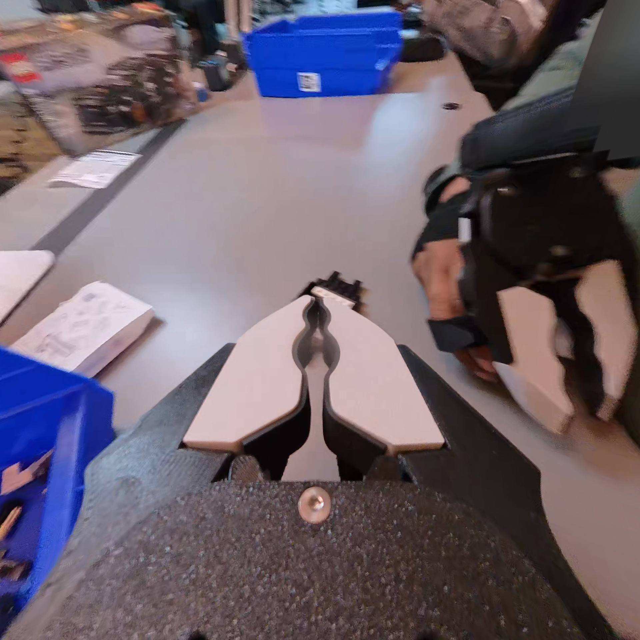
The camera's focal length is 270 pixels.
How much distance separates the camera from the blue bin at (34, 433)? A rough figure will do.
17cm
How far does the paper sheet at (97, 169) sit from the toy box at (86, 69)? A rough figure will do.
15cm
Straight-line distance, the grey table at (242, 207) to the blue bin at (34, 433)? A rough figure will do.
30cm
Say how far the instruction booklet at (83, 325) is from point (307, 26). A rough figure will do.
84cm
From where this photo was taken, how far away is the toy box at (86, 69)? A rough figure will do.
42cm
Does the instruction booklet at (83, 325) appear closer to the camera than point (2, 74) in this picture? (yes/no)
yes
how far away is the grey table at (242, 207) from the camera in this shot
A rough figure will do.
35cm
